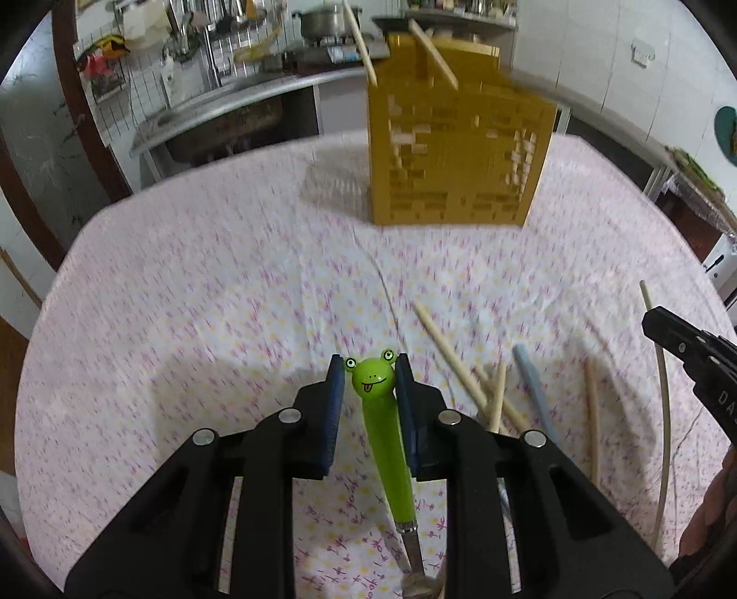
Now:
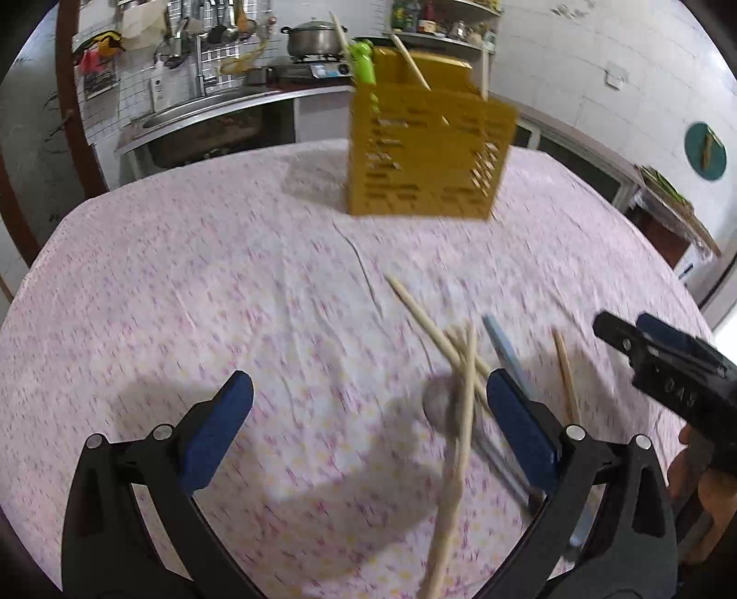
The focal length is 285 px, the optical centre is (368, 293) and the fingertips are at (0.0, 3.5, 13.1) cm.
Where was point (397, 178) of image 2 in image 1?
[424, 186]
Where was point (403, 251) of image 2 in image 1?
[431, 270]
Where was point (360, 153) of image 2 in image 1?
[382, 160]
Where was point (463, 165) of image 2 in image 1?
[496, 169]
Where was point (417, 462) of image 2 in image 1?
[432, 504]
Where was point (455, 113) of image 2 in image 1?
[485, 111]
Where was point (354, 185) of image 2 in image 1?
[377, 195]
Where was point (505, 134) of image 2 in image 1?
[542, 133]
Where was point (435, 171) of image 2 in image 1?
[466, 176]
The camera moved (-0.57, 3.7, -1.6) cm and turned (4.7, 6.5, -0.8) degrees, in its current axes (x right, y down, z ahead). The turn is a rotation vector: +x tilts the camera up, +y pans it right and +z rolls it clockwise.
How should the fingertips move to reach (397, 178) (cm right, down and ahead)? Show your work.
Same point in image 1: (424, 186)
Lens distortion: small
With the camera's turn undone = (424, 186) rotated by (-4.7, -6.5, 0.8) degrees = (391, 214)
Disparity in y = 214 - 178 = 36 px
Pixels from centre = 214 - 293 = -79 px
Depth = (focal length * move down - pixels from centre * move ahead) / disparity = (285 * 3.7 - (-79) * (-1.6)) / 36 = (1054.5 - 126.4) / 36 = 928.1 / 36 = 25.8 cm
Right of the camera ≈ 2.8 cm
Down from the camera ≈ -11.0 cm
From the fingertips = (right, down, depth) - fingertips = (2.8, -11.0, 25.8) - (0.0, 3.5, 13.1) = (2.8, -14.5, 12.7) cm
Between the fingers? no
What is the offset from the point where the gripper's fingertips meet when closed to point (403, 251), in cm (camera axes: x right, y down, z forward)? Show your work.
Same point in image 1: (431, 270)
Lens distortion: small
With the camera's turn undone = (431, 270) rotated by (-4.7, -6.5, 0.8) degrees = (398, 294)
Disparity in y = 294 - 251 = 43 px
Pixels from centre = 294 - 293 = 1 px
Depth = (focal length * move down - pixels from centre * move ahead) / disparity = (285 * 3.7 - 1 * (-1.6)) / 43 = (1054.5 - (-1.6)) / 43 = 1056.1 / 43 = 24.6 cm
Right of the camera = (x - centre x) * depth / focal length = (403 - 368) * 24.6 / 285 = 3.0 cm
Down from the camera = (y - centre y) * depth / focal length = (251 - 293) * 24.6 / 285 = -3.6 cm
From the fingertips = (right, down, depth) - fingertips = (3.0, -3.6, 24.6) - (0.0, 3.5, 13.1) = (3.0, -7.1, 11.5) cm
Between the fingers? no
